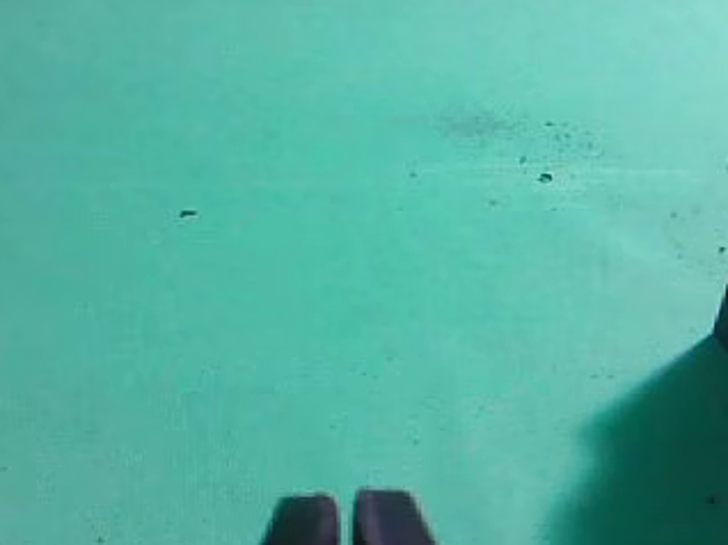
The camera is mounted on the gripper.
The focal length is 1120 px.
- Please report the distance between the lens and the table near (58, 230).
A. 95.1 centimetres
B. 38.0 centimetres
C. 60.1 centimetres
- B
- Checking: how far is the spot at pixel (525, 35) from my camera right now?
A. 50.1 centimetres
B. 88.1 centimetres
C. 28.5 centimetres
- A
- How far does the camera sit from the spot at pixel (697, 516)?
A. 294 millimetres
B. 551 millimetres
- A
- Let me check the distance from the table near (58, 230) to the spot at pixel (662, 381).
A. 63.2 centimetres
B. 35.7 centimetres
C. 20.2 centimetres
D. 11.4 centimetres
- C
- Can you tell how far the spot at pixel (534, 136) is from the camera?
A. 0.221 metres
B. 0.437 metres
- B
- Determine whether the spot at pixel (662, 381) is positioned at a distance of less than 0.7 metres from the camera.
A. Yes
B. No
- A
